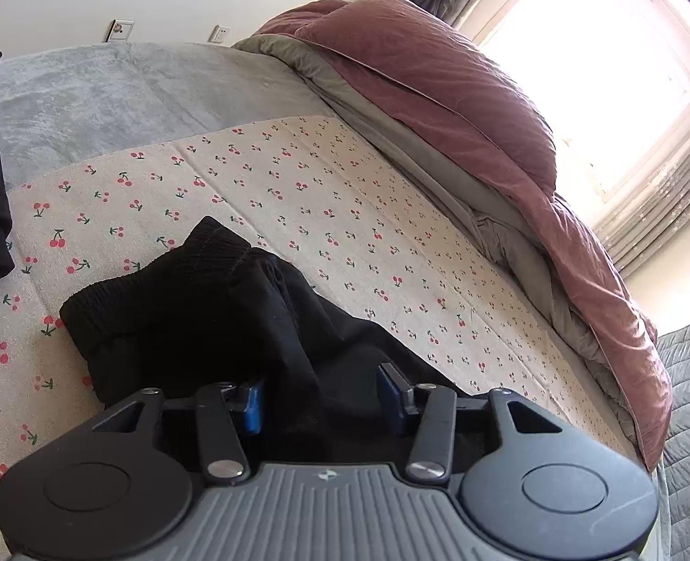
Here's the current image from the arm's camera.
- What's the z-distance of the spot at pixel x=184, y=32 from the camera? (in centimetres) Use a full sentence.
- Along the camera's viewing axis, the spot at pixel x=184, y=32 is 91.8 centimetres out.
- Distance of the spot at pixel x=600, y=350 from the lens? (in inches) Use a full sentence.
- The range from the camera to the spot at pixel x=600, y=350 is 24.8 inches.
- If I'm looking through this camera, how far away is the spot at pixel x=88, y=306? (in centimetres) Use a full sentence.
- The z-distance from the camera to the spot at pixel x=88, y=306 is 14.6 centimetres.
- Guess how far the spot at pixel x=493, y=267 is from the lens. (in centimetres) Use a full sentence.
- From the lens, the spot at pixel x=493, y=267 is about 60.7 centimetres away.
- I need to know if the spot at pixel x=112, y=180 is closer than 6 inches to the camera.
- No
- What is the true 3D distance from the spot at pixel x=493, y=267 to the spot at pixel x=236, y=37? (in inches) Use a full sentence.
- The spot at pixel x=493, y=267 and the spot at pixel x=236, y=37 sit about 54.4 inches from each other.
